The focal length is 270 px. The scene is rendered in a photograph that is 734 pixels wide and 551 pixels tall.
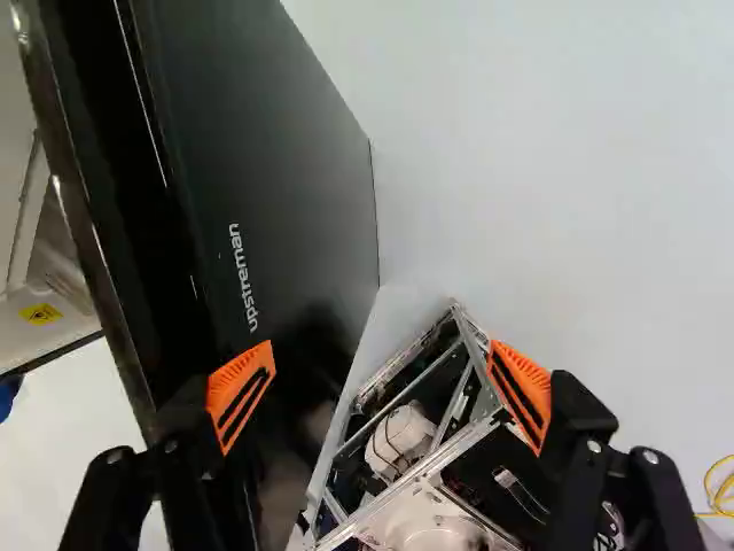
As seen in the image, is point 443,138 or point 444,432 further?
point 443,138

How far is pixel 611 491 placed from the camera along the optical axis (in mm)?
103

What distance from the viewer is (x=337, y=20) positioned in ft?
2.413

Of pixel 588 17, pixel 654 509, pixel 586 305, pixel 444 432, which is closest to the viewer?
pixel 654 509

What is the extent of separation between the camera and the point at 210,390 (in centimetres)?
12.7

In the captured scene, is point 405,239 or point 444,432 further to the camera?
point 405,239

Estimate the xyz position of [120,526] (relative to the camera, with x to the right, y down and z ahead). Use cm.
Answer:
(-8.5, 7.9, 8.6)

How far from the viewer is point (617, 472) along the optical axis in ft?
0.331

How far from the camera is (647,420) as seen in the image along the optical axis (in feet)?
3.244

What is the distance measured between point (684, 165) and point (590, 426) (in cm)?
108.1

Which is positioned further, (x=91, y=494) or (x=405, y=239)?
(x=405, y=239)

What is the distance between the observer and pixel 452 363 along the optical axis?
25.21 inches

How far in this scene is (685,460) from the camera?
1017mm

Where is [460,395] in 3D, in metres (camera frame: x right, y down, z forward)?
(0.151, 0.199, 0.506)

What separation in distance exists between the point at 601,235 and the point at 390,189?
0.655m

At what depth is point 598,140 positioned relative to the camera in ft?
2.478

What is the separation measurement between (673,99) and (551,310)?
2.164 feet

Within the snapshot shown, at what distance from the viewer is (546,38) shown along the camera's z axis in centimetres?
69.9

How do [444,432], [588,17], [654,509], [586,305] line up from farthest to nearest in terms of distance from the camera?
[586,305], [588,17], [444,432], [654,509]

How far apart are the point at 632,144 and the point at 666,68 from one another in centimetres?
20.0

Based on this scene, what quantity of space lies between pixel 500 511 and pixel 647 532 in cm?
51.3

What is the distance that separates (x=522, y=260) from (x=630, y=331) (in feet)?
1.457

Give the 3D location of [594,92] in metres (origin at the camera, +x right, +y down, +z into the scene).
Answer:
(0.583, -0.526, 0.723)
